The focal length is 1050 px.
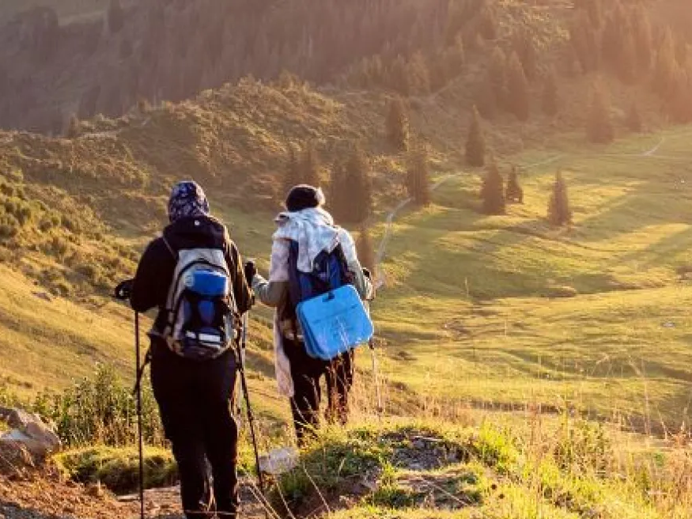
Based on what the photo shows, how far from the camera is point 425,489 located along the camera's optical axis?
8210 millimetres

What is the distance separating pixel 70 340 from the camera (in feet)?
112

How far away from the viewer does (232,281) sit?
29.0 feet

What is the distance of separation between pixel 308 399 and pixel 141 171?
65.9m

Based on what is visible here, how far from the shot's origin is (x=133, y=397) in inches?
599

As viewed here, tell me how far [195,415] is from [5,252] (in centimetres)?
3583

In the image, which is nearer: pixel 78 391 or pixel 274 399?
pixel 78 391

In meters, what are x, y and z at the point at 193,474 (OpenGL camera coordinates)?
(-1.23, -1.73, -8.55)

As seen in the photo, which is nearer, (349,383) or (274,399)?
(349,383)

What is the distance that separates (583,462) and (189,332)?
3.86 m

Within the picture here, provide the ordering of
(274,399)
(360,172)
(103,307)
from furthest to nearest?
(360,172) > (103,307) > (274,399)

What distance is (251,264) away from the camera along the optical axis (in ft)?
31.3

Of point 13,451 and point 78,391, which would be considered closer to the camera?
point 13,451

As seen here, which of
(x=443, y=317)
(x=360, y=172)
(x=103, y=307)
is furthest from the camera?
(x=360, y=172)

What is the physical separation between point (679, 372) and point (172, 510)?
156 ft

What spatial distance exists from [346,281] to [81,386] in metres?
6.81

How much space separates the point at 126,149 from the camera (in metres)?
77.4

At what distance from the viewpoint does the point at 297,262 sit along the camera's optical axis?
10326 millimetres

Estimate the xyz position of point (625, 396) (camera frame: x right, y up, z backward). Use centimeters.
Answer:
(1307, -641, -4887)

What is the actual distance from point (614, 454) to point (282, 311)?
11.4 feet

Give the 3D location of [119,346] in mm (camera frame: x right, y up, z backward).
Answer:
(-7620, -2936, -35712)

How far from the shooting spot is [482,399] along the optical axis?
15052mm

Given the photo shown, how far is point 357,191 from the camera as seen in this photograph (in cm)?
7933
